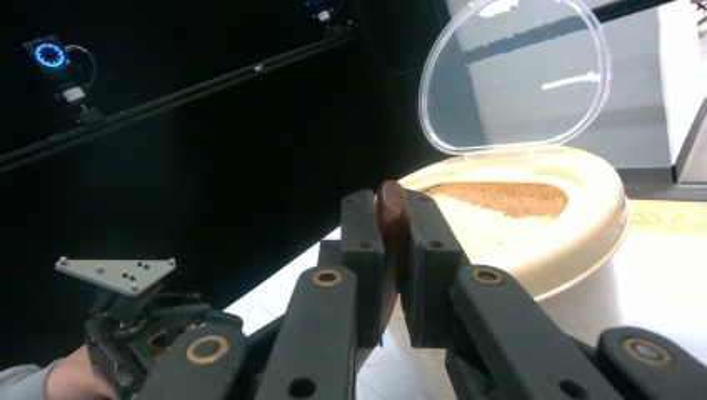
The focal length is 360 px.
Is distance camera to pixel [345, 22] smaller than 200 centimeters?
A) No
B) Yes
B
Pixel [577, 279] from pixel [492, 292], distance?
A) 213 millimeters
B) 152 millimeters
B
